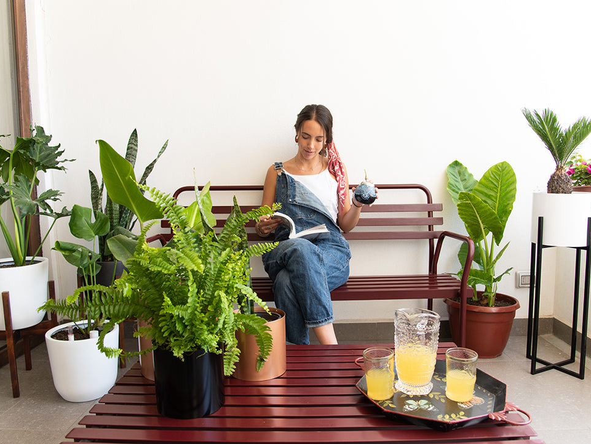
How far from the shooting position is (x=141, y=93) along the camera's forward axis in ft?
8.82

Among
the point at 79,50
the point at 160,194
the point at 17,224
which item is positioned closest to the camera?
the point at 160,194

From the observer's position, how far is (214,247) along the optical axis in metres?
1.05

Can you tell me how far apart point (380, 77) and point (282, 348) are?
77.4 inches

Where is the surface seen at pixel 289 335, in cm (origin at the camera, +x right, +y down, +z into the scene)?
(-3, 53, 214)

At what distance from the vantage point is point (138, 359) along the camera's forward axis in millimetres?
1382

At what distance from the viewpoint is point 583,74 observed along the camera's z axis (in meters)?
2.70

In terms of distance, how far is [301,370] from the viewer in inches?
50.0

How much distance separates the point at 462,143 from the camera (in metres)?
2.73

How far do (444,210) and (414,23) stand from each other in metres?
1.12

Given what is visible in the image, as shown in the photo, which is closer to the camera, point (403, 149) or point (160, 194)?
point (160, 194)

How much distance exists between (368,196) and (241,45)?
1183 millimetres

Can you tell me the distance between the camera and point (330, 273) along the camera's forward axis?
7.49 feet

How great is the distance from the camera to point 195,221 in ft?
4.63

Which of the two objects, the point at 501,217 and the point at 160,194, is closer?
the point at 160,194

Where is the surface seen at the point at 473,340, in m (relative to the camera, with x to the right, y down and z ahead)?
(0.97, 0.65, 2.46)

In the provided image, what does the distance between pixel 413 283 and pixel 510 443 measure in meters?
1.49

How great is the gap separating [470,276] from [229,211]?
4.64 feet

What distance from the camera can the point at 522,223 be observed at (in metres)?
2.78

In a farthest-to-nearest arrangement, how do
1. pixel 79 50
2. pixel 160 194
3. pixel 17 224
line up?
1. pixel 79 50
2. pixel 17 224
3. pixel 160 194

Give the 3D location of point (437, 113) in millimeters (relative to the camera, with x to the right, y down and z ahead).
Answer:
(855, -652, 2716)

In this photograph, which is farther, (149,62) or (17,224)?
(149,62)

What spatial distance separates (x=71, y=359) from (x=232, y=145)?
1.41m
